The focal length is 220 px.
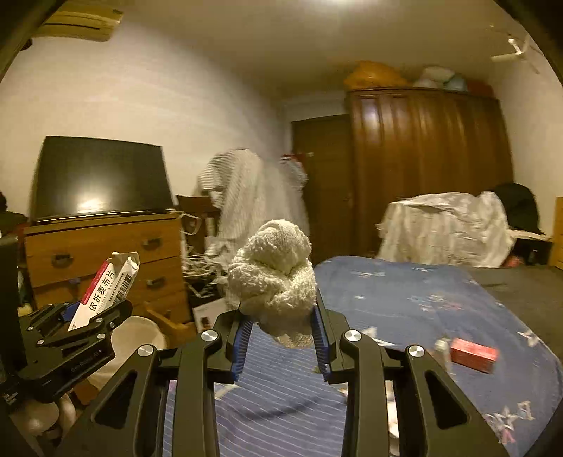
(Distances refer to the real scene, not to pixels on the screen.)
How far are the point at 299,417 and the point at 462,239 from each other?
152.1cm

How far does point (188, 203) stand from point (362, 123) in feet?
5.78

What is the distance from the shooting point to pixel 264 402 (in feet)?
0.89

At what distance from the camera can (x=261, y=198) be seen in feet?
4.91

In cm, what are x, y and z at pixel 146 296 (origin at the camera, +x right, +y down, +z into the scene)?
(-56.6, 22.9, 77.0)

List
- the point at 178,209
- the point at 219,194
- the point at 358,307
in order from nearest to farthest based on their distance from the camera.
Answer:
the point at 358,307, the point at 178,209, the point at 219,194

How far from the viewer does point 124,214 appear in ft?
2.25

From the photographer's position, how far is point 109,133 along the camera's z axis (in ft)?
2.65

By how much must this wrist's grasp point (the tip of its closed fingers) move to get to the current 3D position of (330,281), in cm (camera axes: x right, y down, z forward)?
(20.1, 12.0, 73.0)

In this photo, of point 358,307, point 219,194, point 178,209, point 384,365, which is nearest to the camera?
point 384,365

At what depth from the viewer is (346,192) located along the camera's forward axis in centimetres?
242.7

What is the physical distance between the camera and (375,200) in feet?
6.06

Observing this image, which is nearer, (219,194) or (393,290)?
(393,290)

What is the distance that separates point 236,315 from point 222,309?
1.12 meters

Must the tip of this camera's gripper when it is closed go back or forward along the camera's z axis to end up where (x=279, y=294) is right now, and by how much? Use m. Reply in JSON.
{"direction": "back", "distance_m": 0.036}

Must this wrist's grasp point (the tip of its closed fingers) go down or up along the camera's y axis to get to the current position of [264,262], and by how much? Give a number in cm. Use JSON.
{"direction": "up", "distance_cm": 2.7}

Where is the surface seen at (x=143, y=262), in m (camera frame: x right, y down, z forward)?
(-0.560, 0.083, 0.759)

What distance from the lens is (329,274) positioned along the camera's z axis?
95.3cm

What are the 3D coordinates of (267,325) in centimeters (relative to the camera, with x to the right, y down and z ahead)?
(-0.6, 3.8, 9.6)

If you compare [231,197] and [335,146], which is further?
[335,146]

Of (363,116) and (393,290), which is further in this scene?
(363,116)

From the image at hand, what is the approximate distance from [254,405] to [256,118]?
2375 millimetres

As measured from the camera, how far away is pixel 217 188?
4.936 feet

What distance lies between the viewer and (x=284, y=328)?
97 millimetres

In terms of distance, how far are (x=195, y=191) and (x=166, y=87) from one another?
82.6cm

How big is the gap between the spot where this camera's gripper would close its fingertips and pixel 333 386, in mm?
281

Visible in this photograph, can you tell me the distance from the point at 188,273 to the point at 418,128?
225.1 centimetres
